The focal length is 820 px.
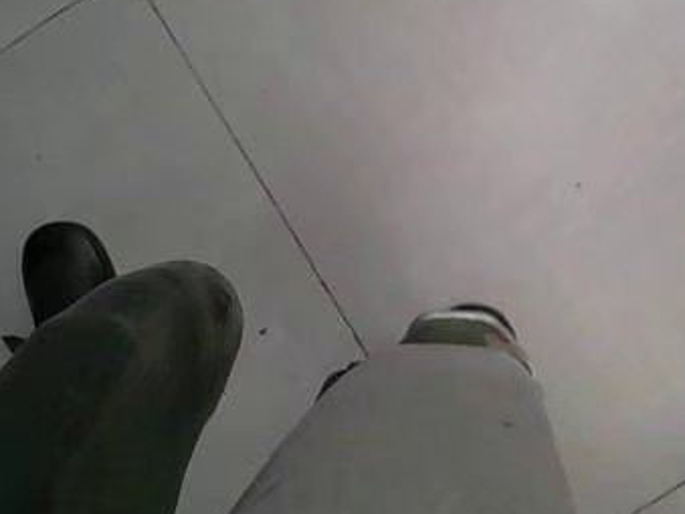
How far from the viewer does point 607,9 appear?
0.589 meters

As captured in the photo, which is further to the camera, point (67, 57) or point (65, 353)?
point (67, 57)

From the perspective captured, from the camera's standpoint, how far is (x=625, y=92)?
0.590 m

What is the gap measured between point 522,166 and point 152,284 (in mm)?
539

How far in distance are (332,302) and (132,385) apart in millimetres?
557

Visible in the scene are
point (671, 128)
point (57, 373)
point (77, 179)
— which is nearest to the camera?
point (57, 373)

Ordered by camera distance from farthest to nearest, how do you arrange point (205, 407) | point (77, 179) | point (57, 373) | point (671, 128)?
point (77, 179)
point (671, 128)
point (205, 407)
point (57, 373)

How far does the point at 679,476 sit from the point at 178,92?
481 mm

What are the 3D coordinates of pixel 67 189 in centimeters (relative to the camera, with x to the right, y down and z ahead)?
(-21.5, -5.4, 66.3)

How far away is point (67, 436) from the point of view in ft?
0.215

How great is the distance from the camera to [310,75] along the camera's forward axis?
627mm

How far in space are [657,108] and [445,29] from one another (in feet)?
0.558

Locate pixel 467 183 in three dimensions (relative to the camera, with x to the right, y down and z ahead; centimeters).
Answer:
(9.5, -5.6, 61.1)

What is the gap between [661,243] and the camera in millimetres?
591

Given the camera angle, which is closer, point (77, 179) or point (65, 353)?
point (65, 353)

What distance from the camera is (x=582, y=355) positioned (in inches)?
23.74

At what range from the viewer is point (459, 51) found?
23.90 inches

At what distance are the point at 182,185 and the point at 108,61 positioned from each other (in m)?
0.114

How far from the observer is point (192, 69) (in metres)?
0.643

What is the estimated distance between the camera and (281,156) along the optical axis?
0.633m

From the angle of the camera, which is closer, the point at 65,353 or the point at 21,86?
the point at 65,353

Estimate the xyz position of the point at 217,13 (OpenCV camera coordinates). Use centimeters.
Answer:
(-9.6, -18.9, 63.7)
